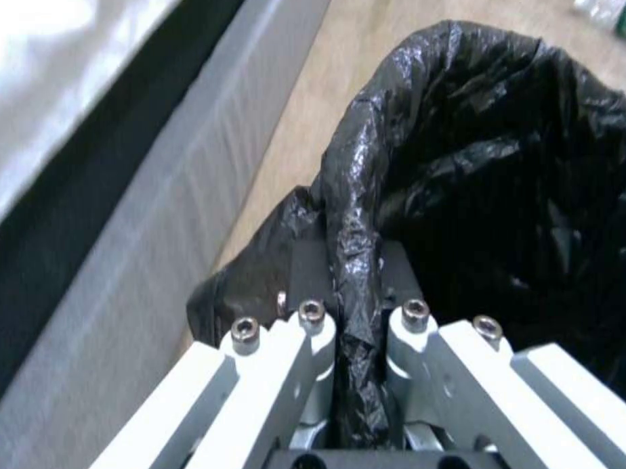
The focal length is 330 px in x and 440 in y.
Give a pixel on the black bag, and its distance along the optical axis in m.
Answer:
(355, 214), 0.110 m

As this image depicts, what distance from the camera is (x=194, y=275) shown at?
1.555 feet

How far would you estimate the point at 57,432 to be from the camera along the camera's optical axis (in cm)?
29.1

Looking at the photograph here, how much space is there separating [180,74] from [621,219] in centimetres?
42.9

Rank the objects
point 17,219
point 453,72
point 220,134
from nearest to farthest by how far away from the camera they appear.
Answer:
point 453,72, point 17,219, point 220,134

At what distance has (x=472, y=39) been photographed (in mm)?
145

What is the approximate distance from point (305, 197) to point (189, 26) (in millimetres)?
359

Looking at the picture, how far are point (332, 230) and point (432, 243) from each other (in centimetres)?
10.3

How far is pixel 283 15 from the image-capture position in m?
0.568

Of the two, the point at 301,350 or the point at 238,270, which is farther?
the point at 238,270

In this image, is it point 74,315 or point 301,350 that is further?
point 74,315

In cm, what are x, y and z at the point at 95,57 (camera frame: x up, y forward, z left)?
(10.3, 25.4, 16.9)

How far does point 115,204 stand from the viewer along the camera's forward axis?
0.348m

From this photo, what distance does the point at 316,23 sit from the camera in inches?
30.44

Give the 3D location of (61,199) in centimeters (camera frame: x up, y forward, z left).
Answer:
(2.3, 28.7, 22.0)

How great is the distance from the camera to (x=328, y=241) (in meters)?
0.112

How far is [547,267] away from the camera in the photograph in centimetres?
19.3

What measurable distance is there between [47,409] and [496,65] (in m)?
0.379
